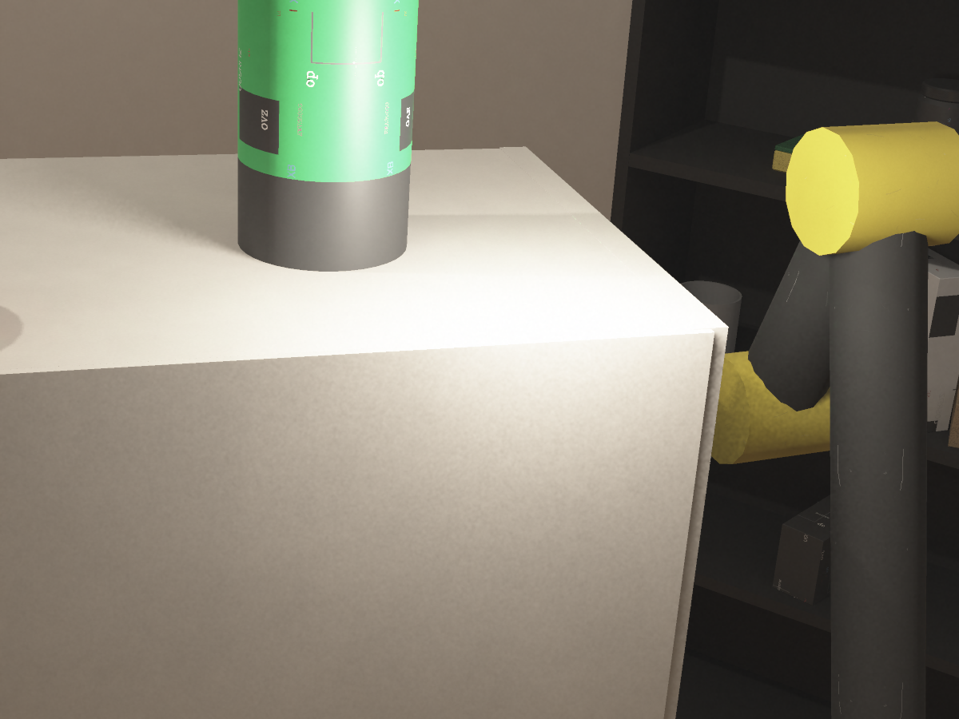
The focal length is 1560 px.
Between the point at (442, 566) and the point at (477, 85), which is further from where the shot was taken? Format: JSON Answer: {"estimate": "point at (477, 85)"}
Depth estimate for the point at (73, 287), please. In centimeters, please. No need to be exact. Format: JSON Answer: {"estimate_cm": 64}
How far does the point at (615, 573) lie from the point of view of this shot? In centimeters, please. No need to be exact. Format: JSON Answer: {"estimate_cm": 67}
